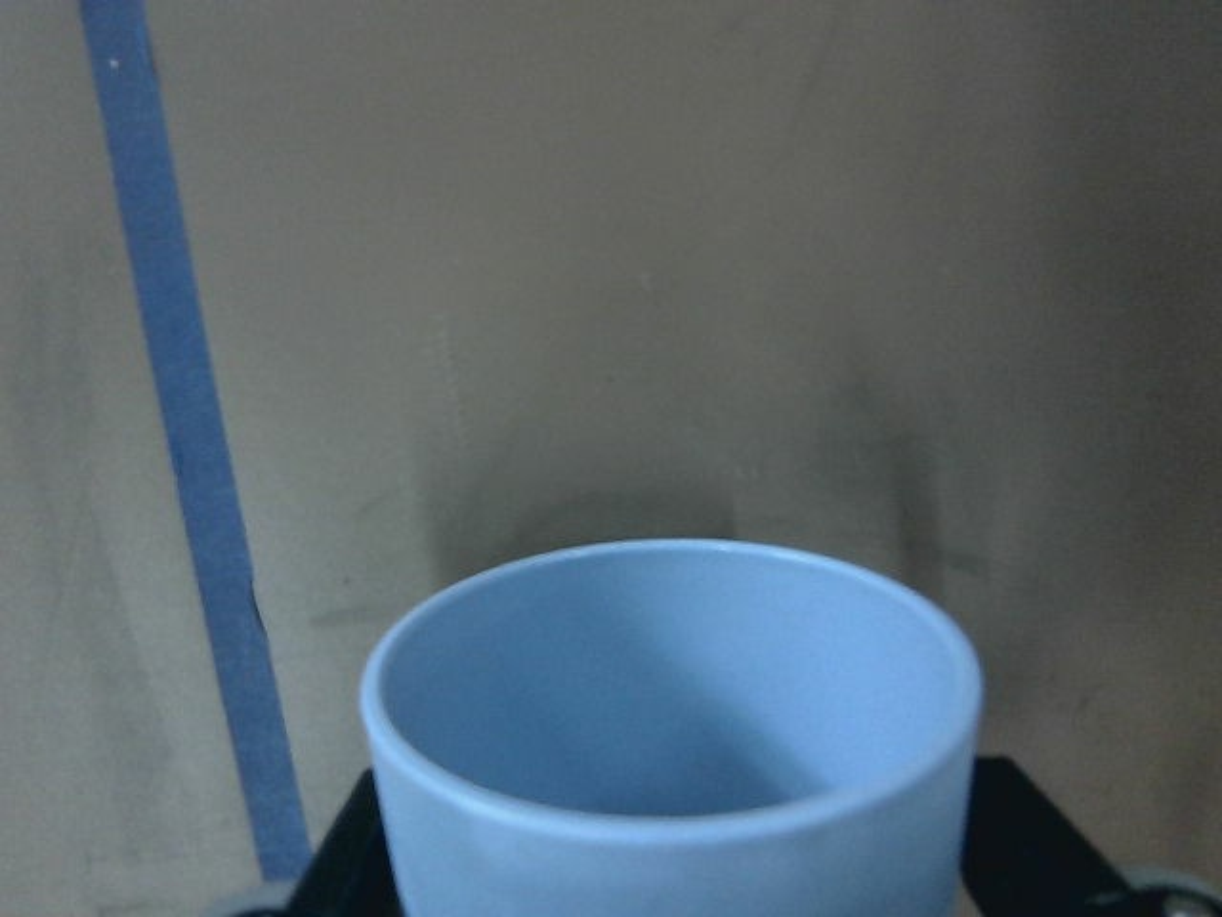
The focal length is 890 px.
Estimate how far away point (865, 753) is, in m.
0.14
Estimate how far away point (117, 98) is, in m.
0.14
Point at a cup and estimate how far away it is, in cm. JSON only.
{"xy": [690, 726], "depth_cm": 14.9}
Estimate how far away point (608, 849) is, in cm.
9.4
